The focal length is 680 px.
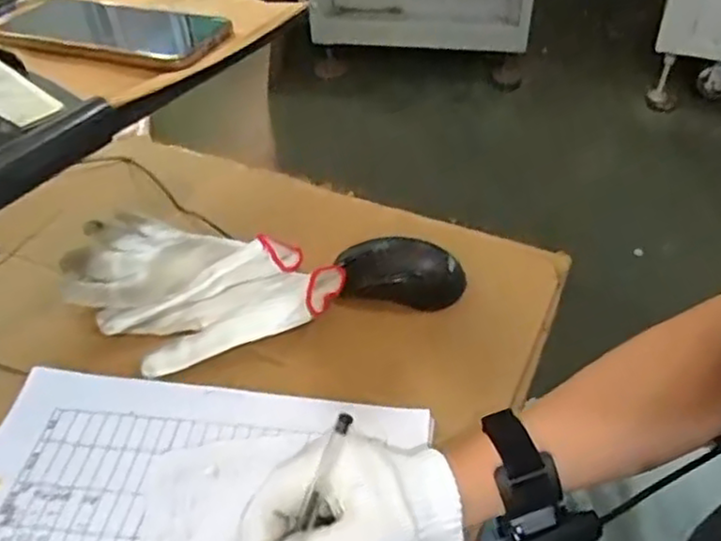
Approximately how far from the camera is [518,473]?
1.286 feet

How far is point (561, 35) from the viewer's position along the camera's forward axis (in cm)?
212.1

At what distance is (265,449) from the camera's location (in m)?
0.47

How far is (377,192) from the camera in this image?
205.8cm

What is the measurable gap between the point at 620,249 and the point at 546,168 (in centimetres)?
32.0

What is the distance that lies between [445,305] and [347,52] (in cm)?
150.3

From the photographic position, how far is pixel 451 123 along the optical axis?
6.695 ft

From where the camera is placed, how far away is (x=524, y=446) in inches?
15.74

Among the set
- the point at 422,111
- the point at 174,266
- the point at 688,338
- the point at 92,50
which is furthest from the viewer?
the point at 422,111

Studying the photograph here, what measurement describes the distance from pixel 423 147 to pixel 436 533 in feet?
5.77

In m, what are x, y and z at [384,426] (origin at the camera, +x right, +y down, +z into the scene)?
(0.017, 0.109, 0.477)

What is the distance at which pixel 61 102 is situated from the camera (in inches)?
17.39

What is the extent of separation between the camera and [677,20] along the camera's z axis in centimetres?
172.1

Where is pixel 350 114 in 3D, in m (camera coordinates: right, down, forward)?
(-0.028, -0.457, 2.000)

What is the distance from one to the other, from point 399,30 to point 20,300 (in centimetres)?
152.0

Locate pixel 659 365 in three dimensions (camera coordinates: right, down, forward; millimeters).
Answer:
(181, 58, 405)

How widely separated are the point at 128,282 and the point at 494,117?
1.66 meters

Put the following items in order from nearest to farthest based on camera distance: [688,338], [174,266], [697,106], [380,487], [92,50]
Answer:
[380,487] < [688,338] < [92,50] < [174,266] < [697,106]

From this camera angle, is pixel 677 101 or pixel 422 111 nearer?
pixel 677 101

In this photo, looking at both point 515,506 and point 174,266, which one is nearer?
point 515,506

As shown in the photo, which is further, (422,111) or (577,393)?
(422,111)

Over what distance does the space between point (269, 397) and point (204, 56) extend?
25.1cm

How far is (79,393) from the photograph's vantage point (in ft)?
1.67
